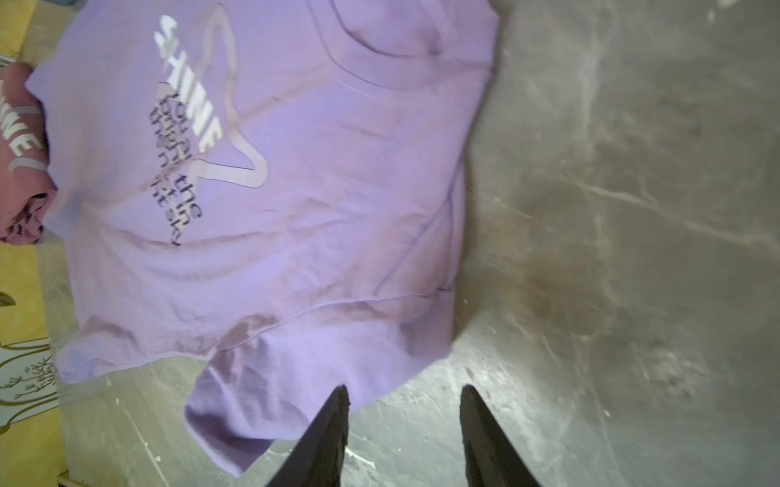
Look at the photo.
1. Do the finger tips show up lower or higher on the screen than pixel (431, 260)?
Lower.
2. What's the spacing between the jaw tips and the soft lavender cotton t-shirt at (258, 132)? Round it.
About 18 centimetres.
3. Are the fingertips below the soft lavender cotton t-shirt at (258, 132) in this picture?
Yes.
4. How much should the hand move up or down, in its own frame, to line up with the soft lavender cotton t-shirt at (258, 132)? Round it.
7 centimetres up.
